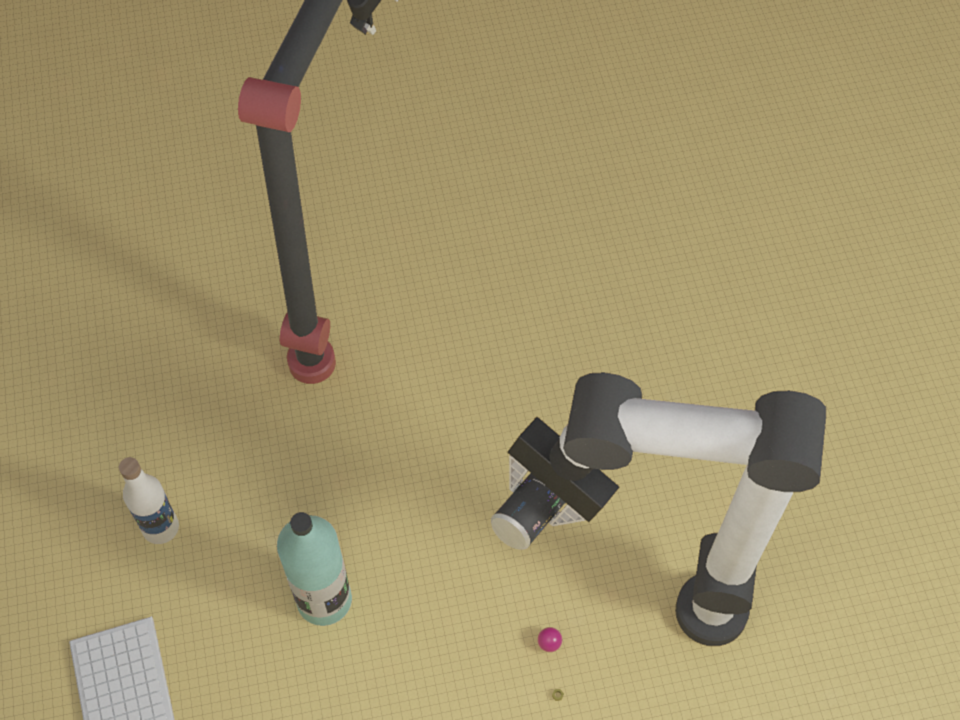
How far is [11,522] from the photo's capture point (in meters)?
2.35

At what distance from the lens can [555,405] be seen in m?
2.44

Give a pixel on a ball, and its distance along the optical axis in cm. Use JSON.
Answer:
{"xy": [549, 639], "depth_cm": 220.2}

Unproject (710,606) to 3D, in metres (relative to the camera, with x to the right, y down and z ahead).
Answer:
(0.338, 0.361, 2.111)

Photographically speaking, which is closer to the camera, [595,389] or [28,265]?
[595,389]

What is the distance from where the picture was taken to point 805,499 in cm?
235.3

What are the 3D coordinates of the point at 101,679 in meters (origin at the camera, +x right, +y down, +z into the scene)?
(-0.578, 0.488, 2.200)

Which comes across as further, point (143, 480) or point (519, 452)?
point (143, 480)

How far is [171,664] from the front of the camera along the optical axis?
2228 millimetres

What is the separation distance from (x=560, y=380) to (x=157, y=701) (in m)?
0.84

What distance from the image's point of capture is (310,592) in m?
2.13

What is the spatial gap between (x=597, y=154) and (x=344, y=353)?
624mm

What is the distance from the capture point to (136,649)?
2226 mm

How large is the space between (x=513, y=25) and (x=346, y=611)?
125.0 cm

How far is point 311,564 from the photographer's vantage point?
2.05 metres

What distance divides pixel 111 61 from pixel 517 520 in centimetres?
140.2

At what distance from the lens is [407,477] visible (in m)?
2.38

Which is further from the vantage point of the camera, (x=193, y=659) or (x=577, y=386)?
(x=193, y=659)
